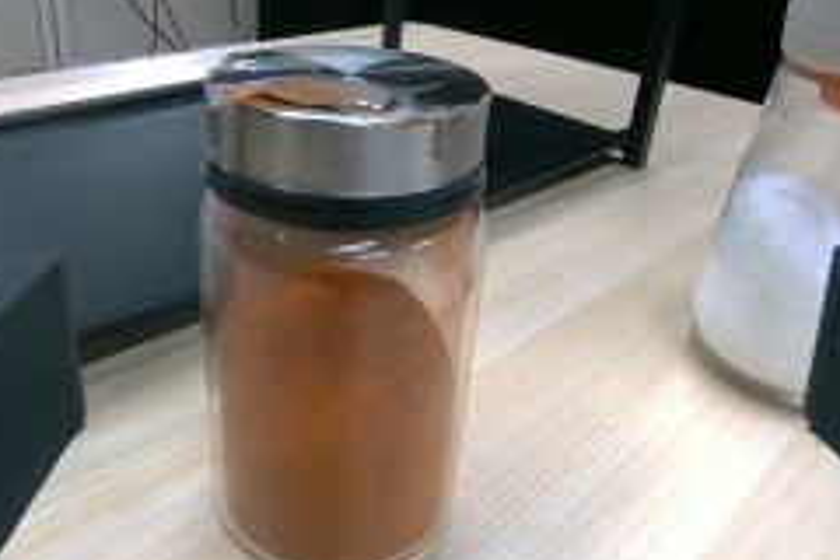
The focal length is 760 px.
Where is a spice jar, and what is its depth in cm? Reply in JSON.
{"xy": [341, 211], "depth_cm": 12.2}
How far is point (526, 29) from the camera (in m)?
1.26
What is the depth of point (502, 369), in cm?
23.2
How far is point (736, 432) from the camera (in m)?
0.21
